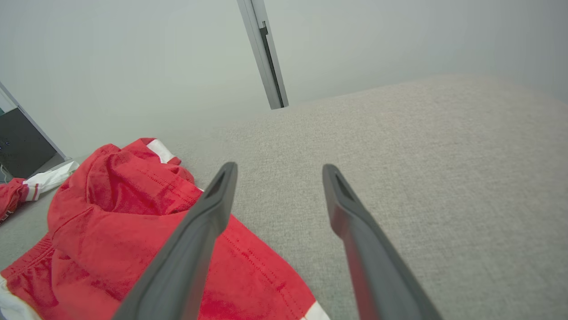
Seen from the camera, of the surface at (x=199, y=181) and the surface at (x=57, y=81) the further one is the surface at (x=57, y=81).
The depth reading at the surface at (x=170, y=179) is 9.5 in.
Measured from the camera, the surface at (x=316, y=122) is 13.2 in away.
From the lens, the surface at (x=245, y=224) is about 8.3 in away.
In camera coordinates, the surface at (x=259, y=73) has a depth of 26.6 in.
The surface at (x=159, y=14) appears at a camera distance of 23.4 in.
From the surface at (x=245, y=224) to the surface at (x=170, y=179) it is 4.0 in.
